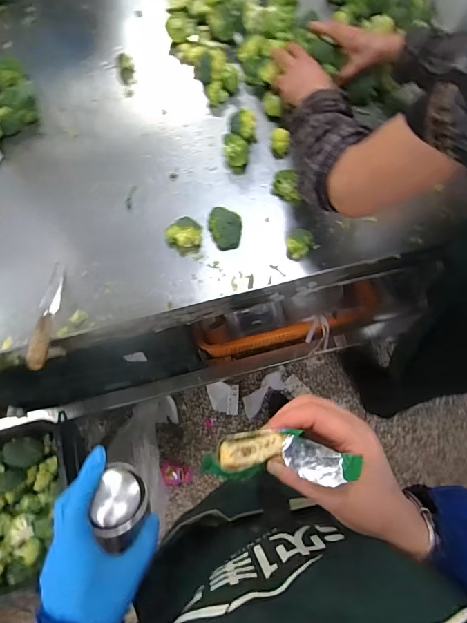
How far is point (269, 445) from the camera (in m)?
0.266
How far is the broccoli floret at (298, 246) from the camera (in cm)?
66.3
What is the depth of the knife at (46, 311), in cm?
60.3
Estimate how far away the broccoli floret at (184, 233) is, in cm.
66.9
